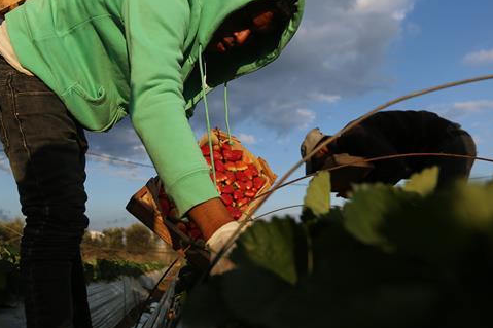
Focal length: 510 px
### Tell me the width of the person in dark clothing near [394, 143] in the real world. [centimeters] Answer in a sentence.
The breadth of the person in dark clothing near [394, 143] is about 36.0 centimeters.

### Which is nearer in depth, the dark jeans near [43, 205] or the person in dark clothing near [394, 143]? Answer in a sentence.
Comparing how far the dark jeans near [43, 205] and the person in dark clothing near [394, 143] are from the camera, the nearer is the dark jeans.

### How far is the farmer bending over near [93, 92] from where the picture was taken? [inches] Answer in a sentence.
The depth of the farmer bending over near [93, 92] is 54.2 inches.

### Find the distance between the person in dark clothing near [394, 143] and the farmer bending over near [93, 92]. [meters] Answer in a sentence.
The actual distance between the person in dark clothing near [394, 143] and the farmer bending over near [93, 92] is close to 1.825 meters.

